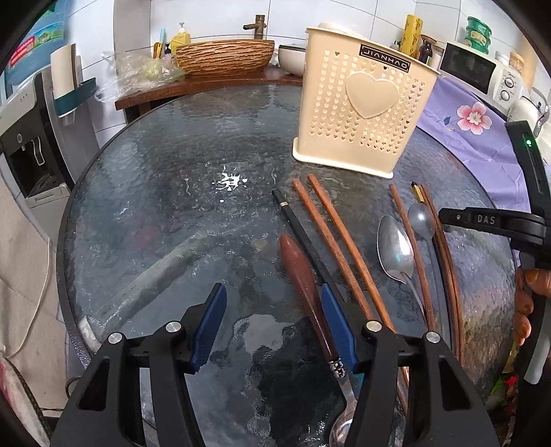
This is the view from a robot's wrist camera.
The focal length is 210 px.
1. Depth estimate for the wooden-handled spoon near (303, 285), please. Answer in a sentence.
The depth is 13.1cm.
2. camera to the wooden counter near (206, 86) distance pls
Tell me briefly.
Approximately 53.4cm.
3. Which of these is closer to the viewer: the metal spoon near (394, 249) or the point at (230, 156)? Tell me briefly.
The metal spoon near (394, 249), I think.
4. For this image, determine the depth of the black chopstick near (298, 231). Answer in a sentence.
It's roughly 17.1cm from the lens.
